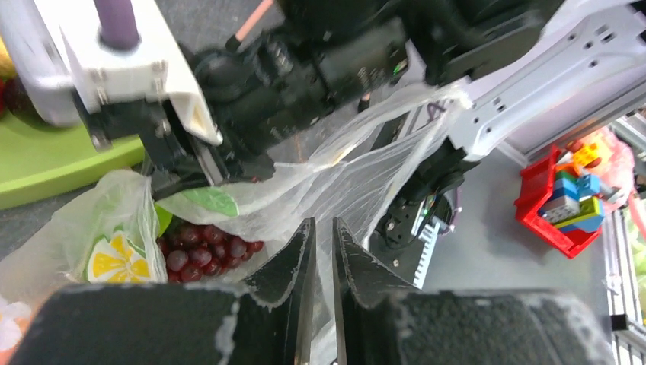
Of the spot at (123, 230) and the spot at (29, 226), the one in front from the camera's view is the spot at (123, 230).
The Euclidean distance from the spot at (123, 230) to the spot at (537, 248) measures 26.1 inches.
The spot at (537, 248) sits 24.1 inches from the camera.
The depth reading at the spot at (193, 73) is 6.3 inches.
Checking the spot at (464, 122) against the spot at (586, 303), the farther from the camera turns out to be the spot at (586, 303).
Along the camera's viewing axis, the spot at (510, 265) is 22.2 inches out.
